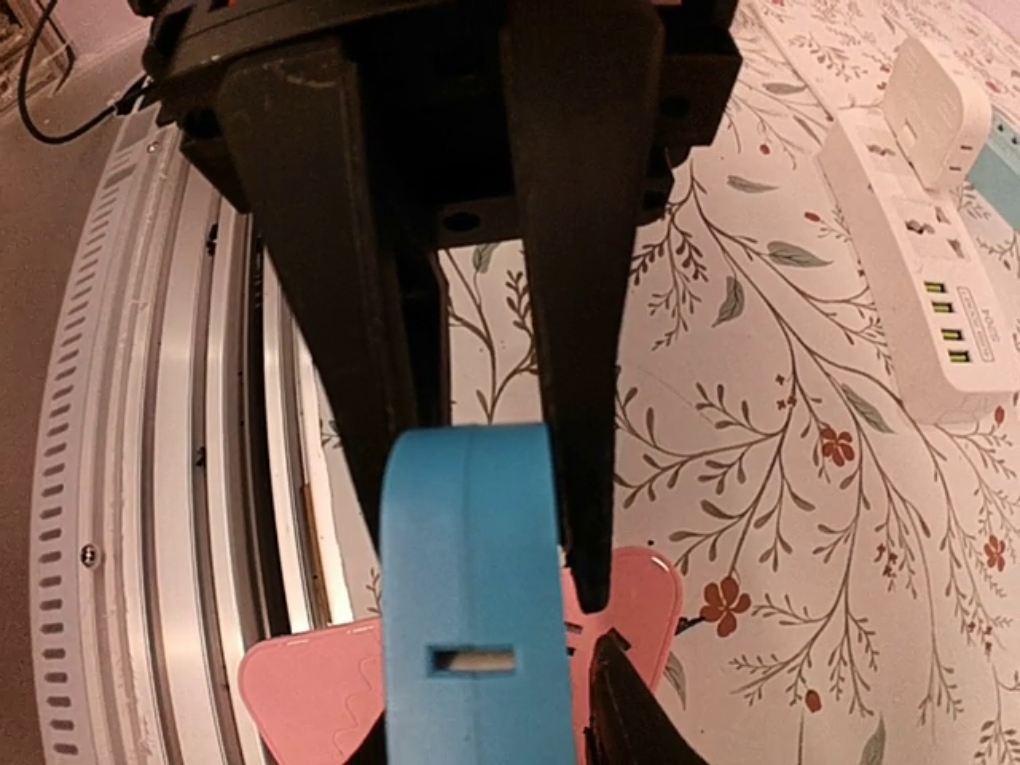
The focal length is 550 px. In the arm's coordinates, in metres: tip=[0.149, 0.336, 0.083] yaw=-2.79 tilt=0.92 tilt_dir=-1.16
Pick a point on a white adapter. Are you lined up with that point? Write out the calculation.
White adapter: pixel (936, 107)
Going straight down, the gripper lands at: (518, 660)
Gap right in the image ≈ 0.186 m
Gap up in the image ≈ 0.179 m
Image right, in the arm's axes = (cos(yaw), sin(yaw)) = (cos(-2.79), sin(-2.79)) = (-0.939, -0.344)
Image up, in the arm's axes = (-sin(yaw), cos(yaw)) = (0.344, -0.939)
Move = gap right × image right + gap up × image up = 0.186 × (-0.939, -0.344) + 0.179 × (0.344, -0.939) = (-0.113, -0.232) m
Goal = tip + move = (0.149, 0.336) + (-0.113, -0.232) = (0.036, 0.104) m
Length of the move = √((-0.113)² + (-0.232)²) = 0.258 m
Lined up (within 0.02 m)? 0.258 ≥ 0.02, so no
